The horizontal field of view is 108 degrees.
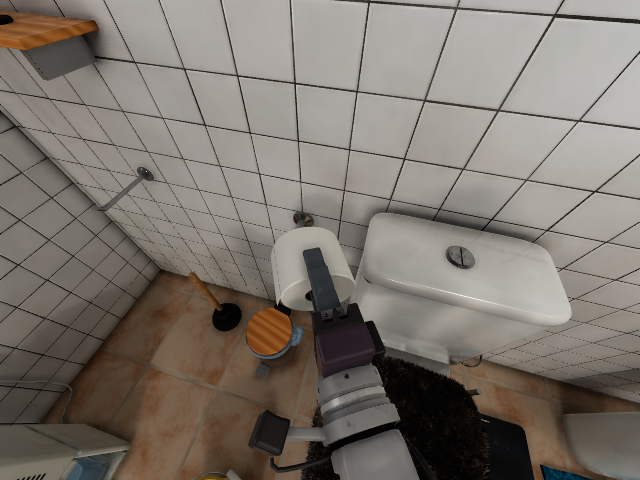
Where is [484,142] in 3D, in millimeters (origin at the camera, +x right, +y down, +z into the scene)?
(261, -155, 375)

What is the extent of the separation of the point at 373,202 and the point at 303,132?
0.210 m

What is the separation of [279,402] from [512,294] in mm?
918

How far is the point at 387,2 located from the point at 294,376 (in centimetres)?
113.9

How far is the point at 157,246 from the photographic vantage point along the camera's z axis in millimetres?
1065

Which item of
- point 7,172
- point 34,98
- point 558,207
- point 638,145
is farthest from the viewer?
point 7,172

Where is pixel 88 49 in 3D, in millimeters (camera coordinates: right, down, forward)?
(-421, -346, 429)

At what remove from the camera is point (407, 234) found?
1.584ft

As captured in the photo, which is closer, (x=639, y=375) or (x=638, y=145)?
(x=638, y=145)

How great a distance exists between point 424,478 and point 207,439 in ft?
2.546

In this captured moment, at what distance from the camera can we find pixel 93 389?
95.9 centimetres

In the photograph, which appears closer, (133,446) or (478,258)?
(478,258)

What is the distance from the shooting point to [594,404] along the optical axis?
3.152 ft

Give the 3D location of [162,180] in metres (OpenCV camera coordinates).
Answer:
(-0.453, -0.171, 0.678)

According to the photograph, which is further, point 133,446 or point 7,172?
point 133,446

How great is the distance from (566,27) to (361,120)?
248 millimetres

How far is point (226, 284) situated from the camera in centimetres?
120.5

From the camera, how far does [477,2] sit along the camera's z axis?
10.48 inches

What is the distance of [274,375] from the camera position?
1002mm

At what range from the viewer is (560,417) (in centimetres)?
93.2

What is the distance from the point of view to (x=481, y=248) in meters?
0.465

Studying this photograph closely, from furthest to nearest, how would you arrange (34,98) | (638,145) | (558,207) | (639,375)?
(639,375) > (34,98) > (558,207) > (638,145)

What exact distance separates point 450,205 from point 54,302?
131.3 cm
